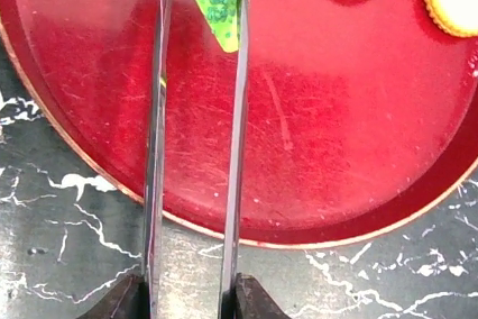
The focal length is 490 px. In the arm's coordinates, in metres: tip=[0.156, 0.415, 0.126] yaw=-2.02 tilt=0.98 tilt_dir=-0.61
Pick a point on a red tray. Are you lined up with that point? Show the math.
Red tray: pixel (382, 96)
Where the gripper would land if it went straight down: (148, 279)
Offset right in the picture: about 0.134 m
Offset up in the picture: about 0.106 m
Picture right, in the arm's axes = (cos(yaw), sin(yaw)) = (cos(-2.02), sin(-2.02)) = (-0.434, -0.901)
Picture up, in the arm's axes = (-sin(yaw), cos(yaw)) = (0.901, -0.434)
Move = offset right * picture right + offset up * picture up = 0.134 * (-0.434, -0.901) + 0.106 * (0.901, -0.434) = (0.037, -0.167) m
Target = tip + move = (0.156, 0.415) + (0.037, -0.167) = (0.193, 0.248) m
Distance to move = sqrt(0.037^2 + (-0.167)^2) = 0.171 m
Lined up (within 0.02 m)? 0.171 >= 0.02, so no
